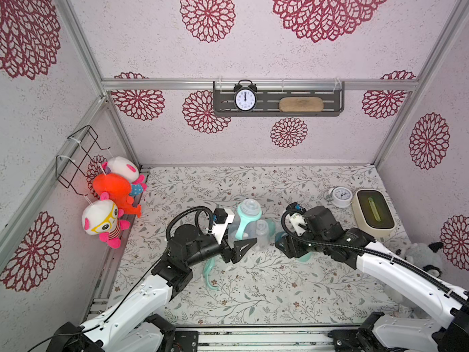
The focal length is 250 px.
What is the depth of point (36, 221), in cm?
68.1
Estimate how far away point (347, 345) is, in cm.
75.3
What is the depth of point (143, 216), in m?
1.058
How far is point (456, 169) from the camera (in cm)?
81.8
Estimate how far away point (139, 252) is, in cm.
95.2
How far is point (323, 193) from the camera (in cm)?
111.9
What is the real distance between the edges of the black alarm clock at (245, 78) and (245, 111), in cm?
12.4
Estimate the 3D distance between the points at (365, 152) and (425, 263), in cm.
66.8
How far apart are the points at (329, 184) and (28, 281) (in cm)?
111.4
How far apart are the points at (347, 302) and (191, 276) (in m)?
0.541
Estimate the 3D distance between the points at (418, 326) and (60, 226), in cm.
97.8
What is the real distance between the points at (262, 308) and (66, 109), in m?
0.895
